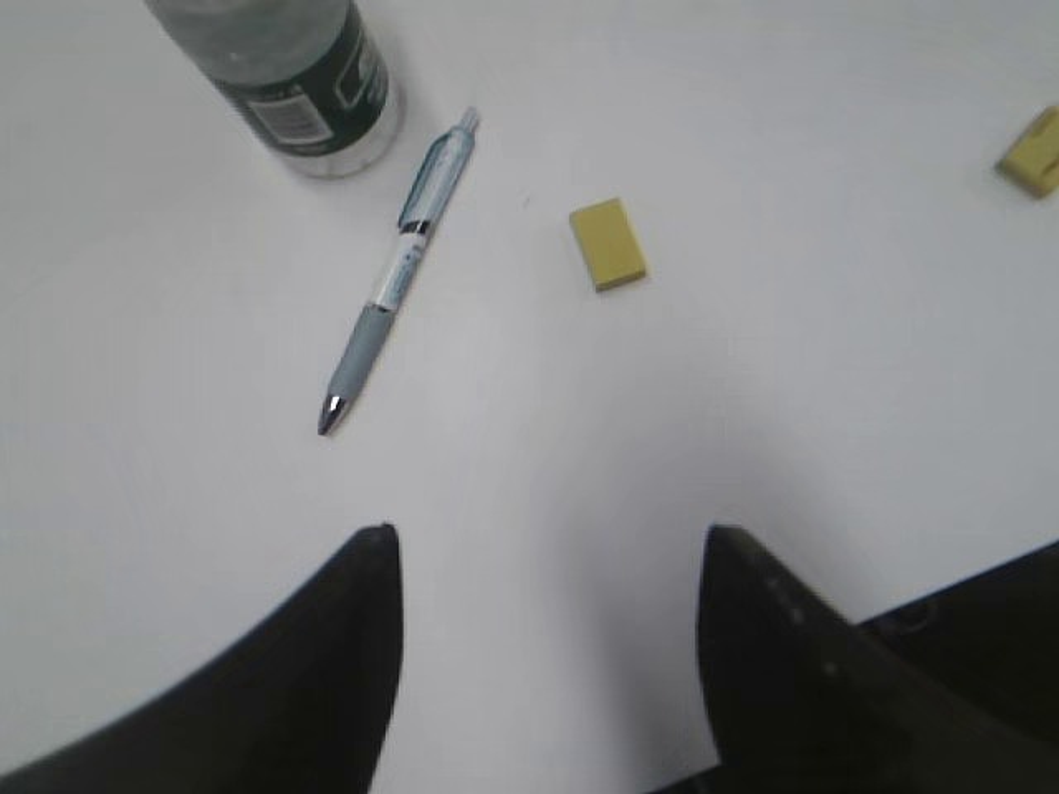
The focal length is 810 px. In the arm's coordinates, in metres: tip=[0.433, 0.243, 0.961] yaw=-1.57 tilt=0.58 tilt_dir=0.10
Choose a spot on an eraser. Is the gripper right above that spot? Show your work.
Eraser: pixel (613, 252)
Spot straight below the gripper: (570, 556)
Error right in the picture ≈ 0.017 m
Error up in the picture ≈ 0.115 m
Picture right, in the arm's axes = (cos(yaw), sin(yaw)) = (cos(-1.57), sin(-1.57)) = (0.001, -1.000)
Picture up, in the arm's axes = (-sin(yaw), cos(yaw)) = (1.000, 0.001)
Move = error right × picture right + error up × picture up = 0.017 × (0.001, -1.000) + 0.115 × (1.000, 0.001) = (0.115, -0.017) m
Goal = tip + move = (0.433, 0.243) + (0.115, -0.017) = (0.548, 0.226) m
Distance to move = √(0.115² + (-0.017)²) = 0.116 m
Lined up (within 0.02 m)? 0.116 ≥ 0.02, so no
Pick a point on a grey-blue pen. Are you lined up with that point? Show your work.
Grey-blue pen: pixel (450, 153)
Spot straight below the gripper: (570, 556)
Error right in the picture ≈ -0.048 m
Error up in the picture ≈ 0.160 m
Picture right, in the arm's axes = (cos(yaw), sin(yaw)) = (cos(-1.57), sin(-1.57)) = (0.001, -1.000)
Picture up, in the arm's axes = (-sin(yaw), cos(yaw)) = (1.000, 0.001)
Move = error right × picture right + error up × picture up = -0.048 × (0.001, -1.000) + 0.160 × (1.000, 0.001) = (0.160, 0.048) m
Goal = tip + move = (0.433, 0.243) + (0.160, 0.048) = (0.593, 0.291) m
Distance to move = √(0.160² + 0.048²) = 0.167 m
Lined up (within 0.02 m)? 0.167 ≥ 0.02, so no
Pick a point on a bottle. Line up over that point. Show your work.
Bottle: pixel (300, 66)
Spot straight below the gripper: (570, 556)
Error right in the picture ≈ -0.085 m
Error up in the picture ≈ 0.156 m
Picture right, in the arm's axes = (cos(yaw), sin(yaw)) = (cos(-1.57), sin(-1.57)) = (0.001, -1.000)
Picture up, in the arm's axes = (-sin(yaw), cos(yaw)) = (1.000, 0.001)
Move = error right × picture right + error up × picture up = -0.085 × (0.001, -1.000) + 0.156 × (1.000, 0.001) = (0.156, 0.085) m
Goal = tip + move = (0.433, 0.243) + (0.156, 0.085) = (0.589, 0.328) m
Distance to move = √(0.156² + 0.085²) = 0.178 m
Lined up to begin with (within 0.02 m)? 0.178 ≥ 0.02, so no
